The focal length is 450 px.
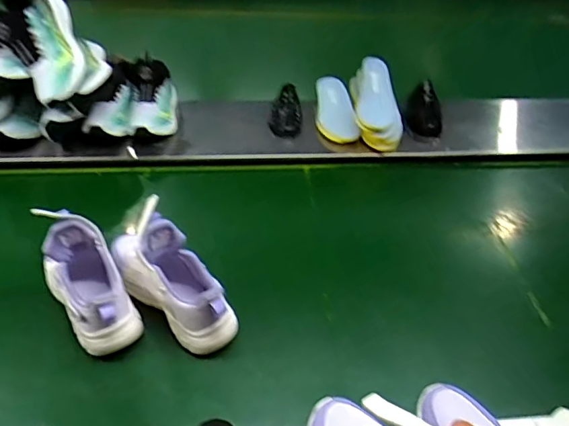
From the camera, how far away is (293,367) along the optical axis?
62.8 centimetres

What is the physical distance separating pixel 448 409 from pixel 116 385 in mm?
417

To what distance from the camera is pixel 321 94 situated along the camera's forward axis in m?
1.10

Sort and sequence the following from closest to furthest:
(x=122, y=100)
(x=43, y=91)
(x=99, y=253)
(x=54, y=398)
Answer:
(x=54, y=398) < (x=99, y=253) < (x=43, y=91) < (x=122, y=100)

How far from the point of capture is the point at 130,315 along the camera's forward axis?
2.069 ft

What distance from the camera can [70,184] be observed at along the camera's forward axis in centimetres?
93.7

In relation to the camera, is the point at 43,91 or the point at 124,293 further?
the point at 43,91

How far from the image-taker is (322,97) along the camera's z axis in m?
1.08

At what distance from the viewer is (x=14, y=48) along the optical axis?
0.80 meters

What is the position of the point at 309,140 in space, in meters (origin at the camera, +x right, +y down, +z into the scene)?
(0.062, -0.180, 1.104)

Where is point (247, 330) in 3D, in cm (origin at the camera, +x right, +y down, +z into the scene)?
(-5.6, 17.7, 67.7)

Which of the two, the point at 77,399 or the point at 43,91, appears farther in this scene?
the point at 43,91

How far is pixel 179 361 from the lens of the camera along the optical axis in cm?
61.9

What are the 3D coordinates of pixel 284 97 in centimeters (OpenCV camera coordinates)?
(-0.1, -27.9, 107.6)

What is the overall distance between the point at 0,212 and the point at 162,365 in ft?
1.72

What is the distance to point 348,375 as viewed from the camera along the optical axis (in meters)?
0.61

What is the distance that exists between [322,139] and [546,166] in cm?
52.5

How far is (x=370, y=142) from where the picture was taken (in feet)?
3.33

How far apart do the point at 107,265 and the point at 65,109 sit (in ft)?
1.31

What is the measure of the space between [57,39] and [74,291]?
19.24 inches

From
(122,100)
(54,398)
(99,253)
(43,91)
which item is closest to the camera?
(54,398)

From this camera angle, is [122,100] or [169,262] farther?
[122,100]

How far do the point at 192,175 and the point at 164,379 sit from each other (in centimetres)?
46.5
